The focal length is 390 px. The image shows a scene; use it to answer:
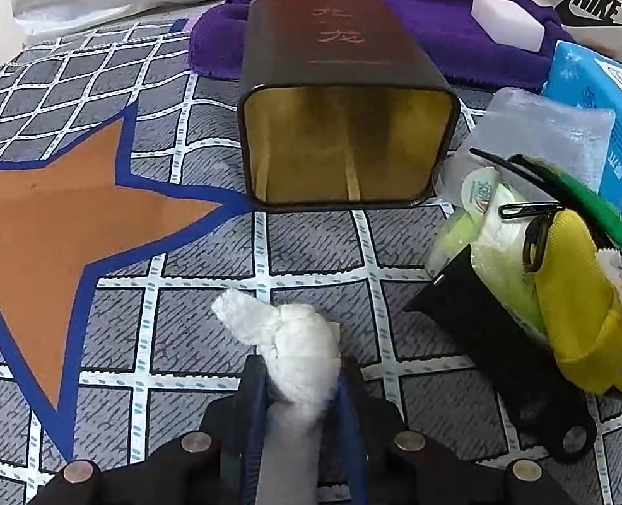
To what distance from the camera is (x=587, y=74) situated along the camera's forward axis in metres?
0.182

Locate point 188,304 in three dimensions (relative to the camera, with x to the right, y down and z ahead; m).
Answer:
(-0.045, 0.019, 0.136)

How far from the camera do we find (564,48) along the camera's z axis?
19.9cm

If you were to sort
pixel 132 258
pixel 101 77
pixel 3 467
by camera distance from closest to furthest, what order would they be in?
pixel 3 467, pixel 132 258, pixel 101 77

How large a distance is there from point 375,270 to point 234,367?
6.5 cm

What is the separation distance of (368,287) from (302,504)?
0.081 metres

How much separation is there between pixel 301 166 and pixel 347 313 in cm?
5.9

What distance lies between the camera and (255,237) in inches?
6.15

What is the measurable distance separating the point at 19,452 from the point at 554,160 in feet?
0.988

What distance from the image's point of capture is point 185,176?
175mm

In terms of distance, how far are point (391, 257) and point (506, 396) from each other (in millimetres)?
70

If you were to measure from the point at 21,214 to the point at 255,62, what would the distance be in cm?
14.0

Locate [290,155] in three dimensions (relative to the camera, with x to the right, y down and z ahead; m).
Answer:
(-0.008, -0.037, 0.143)

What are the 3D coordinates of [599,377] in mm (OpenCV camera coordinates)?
(87, 36, 88)

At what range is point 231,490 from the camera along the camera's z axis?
64 mm

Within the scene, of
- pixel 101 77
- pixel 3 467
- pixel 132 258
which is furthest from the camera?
pixel 101 77

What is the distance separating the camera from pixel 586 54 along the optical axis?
0.629 ft

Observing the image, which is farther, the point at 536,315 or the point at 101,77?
the point at 101,77

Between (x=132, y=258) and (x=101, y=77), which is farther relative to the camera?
(x=101, y=77)

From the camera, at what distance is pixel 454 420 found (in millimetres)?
115

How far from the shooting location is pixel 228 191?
0.169 m

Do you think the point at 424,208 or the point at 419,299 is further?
the point at 424,208

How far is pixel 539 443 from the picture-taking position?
0.110m
